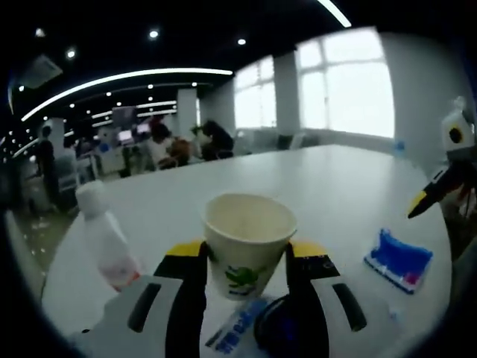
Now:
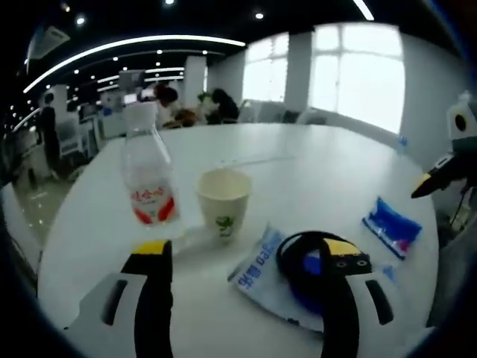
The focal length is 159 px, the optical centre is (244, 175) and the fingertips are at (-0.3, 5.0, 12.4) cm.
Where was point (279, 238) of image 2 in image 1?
[264, 302]
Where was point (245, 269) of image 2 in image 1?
[223, 337]
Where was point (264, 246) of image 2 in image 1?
[242, 313]
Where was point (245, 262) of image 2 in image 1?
[223, 331]
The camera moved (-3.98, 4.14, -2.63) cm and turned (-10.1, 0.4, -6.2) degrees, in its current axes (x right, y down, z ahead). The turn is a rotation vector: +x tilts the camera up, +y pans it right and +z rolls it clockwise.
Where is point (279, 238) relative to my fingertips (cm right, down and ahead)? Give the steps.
Same point in image 1: (264, 302)
Lens distortion: too large to triangulate
Estimated depth ~ 18.5 cm
Right of the camera ~ 4.4 cm
Down from the camera ~ 8.0 cm
Offset = (right, down, depth) - fingertips = (4.4, 8.0, 18.5) - (-0.3, 5.0, 12.4) = (4.7, 3.0, 6.1) cm
Would the fingertips close on that exact spot? no
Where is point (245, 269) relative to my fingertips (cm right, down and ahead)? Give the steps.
Same point in image 1: (223, 337)
Lens distortion: too large to triangulate
Estimated depth ~ 14.5 cm
Right of the camera ~ 0.1 cm
Down from the camera ~ 9.9 cm
Offset = (right, down, depth) - fingertips = (0.1, 9.9, 14.5) - (-0.3, 5.0, 12.4) = (0.4, 4.9, 2.1) cm
Would the fingertips close on that exact spot? no
